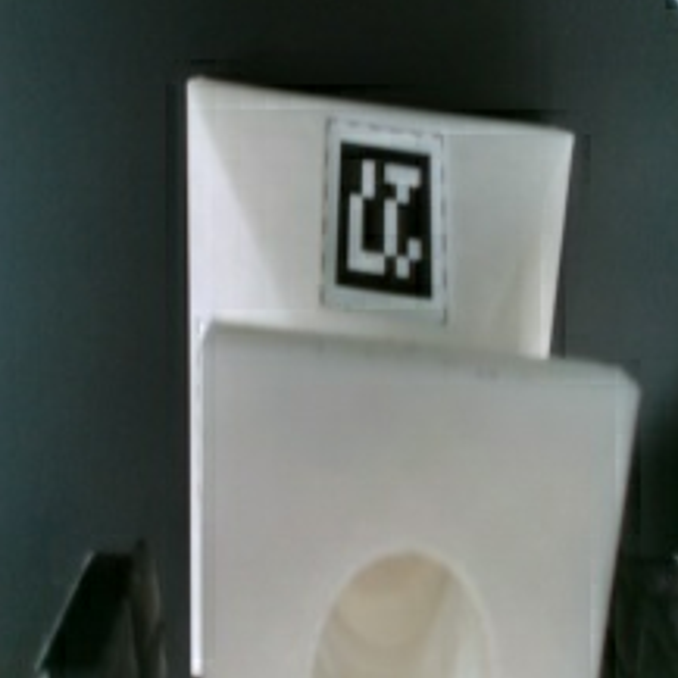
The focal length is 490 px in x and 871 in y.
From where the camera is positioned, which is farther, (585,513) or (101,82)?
(101,82)

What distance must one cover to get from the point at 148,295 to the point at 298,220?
4.4cm

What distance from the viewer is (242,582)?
0.070 m

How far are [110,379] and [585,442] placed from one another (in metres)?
0.111

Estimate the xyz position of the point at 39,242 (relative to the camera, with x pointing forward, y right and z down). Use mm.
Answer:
(123, -74, -13)

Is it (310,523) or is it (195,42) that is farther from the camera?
(195,42)

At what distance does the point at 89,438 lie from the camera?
0.132 m

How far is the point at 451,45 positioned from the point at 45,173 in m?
0.099

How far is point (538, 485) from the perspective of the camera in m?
0.068

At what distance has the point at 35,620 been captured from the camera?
14.0 cm

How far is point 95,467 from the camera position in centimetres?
13.3

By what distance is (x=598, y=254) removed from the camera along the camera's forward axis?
0.417 ft

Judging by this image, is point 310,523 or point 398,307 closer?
point 310,523

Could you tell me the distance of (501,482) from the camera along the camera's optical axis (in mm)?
68

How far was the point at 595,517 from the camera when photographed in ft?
0.226

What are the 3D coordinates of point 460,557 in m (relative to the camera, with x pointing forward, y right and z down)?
(0.070, 0.017, 0.017)

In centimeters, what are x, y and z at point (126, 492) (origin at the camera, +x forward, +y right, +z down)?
(13.4, -5.7, 2.3)

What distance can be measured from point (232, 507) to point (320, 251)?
0.048 metres

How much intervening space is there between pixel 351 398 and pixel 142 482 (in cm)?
8.9

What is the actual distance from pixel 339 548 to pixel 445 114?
0.074m

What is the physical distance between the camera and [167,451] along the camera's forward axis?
133 mm
